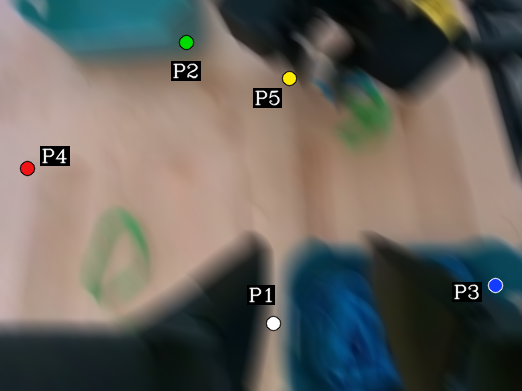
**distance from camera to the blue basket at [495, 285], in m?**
0.230 m

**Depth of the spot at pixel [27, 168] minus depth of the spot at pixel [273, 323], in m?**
0.064 m

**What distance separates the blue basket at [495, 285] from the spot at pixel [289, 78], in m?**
0.240 m

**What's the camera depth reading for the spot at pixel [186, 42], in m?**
0.335 m

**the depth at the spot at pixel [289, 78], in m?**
0.331 m

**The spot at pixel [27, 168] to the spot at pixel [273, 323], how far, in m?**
0.258 m

